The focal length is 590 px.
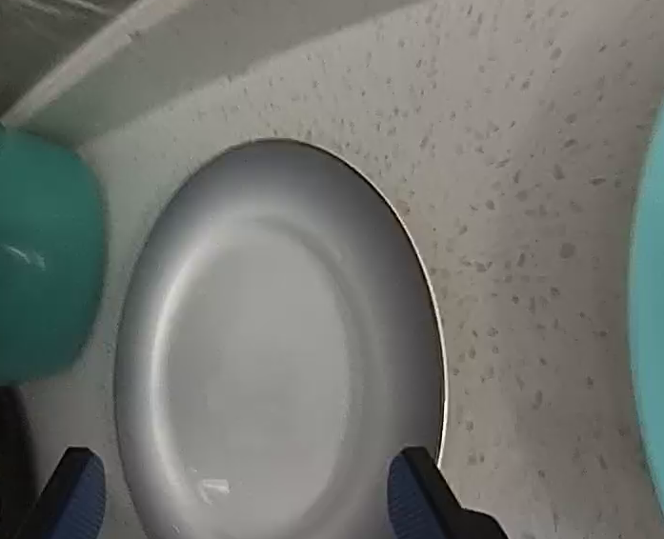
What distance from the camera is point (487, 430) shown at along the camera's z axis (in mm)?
174

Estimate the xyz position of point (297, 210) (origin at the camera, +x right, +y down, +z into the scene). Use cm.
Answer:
(-1.4, -2.4, 23.6)

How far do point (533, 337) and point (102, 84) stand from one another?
0.243 m

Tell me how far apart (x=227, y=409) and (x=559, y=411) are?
0.149 meters

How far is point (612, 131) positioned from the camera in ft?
0.511

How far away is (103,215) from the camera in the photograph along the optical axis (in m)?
0.345

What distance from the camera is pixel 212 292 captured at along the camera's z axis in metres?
0.267

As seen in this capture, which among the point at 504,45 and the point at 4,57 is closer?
the point at 504,45

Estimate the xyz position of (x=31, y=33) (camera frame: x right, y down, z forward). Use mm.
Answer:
(-147, -123, 251)

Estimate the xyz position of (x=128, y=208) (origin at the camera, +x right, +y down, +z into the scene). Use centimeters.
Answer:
(-11.8, -3.7, 32.7)

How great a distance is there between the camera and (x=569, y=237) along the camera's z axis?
0.537ft

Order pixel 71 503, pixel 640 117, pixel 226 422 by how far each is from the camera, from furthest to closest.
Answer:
pixel 226 422 → pixel 640 117 → pixel 71 503

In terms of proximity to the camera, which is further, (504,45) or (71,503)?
(504,45)

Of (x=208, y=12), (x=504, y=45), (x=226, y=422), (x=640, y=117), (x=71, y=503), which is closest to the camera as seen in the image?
(x=71, y=503)

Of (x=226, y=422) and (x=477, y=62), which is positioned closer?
(x=477, y=62)

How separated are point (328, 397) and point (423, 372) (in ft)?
0.141

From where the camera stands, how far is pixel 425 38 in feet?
0.658

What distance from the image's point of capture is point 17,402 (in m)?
0.424

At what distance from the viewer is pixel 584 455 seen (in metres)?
0.153

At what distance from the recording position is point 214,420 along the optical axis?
257 millimetres

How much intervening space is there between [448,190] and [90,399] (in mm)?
263

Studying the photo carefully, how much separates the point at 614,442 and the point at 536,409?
0.088 ft

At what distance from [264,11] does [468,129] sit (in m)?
0.093
